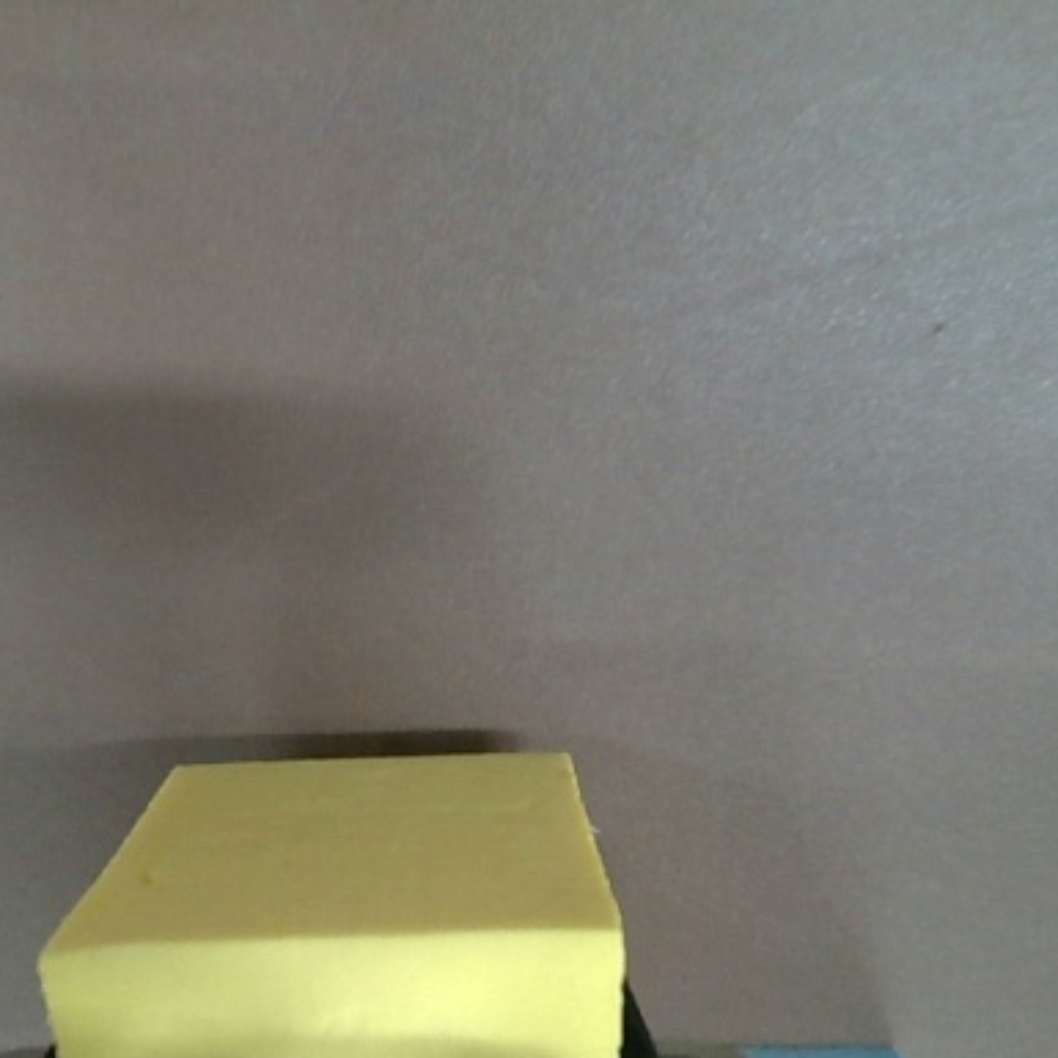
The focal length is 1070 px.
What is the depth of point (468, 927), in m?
0.108
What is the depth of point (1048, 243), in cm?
16.6
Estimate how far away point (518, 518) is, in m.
0.176
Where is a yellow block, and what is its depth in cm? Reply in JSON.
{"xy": [331, 987], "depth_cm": 10.8}
